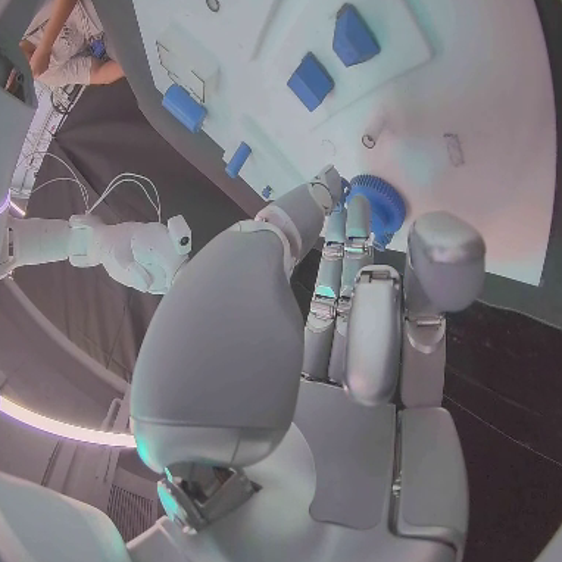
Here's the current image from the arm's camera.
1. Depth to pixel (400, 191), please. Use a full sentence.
Looking through the camera, pixel (400, 191) is about 14.3 centimeters away.
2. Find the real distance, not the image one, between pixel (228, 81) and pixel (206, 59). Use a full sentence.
The 3D distance between pixel (228, 81) and pixel (206, 59) comes to 2.9 centimeters.
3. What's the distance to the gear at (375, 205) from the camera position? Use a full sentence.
In camera coordinates, the gear at (375, 205) has a depth of 15.9 centimeters.
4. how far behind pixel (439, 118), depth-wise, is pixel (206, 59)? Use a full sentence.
Along the viewing axis, pixel (206, 59) lies beyond pixel (439, 118) by 6.5 centimeters.
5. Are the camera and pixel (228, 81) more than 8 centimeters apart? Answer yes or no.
yes
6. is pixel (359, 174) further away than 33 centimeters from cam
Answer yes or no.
no
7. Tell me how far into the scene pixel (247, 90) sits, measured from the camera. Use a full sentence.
From the look of it, pixel (247, 90) is 15.4 centimeters from the camera.
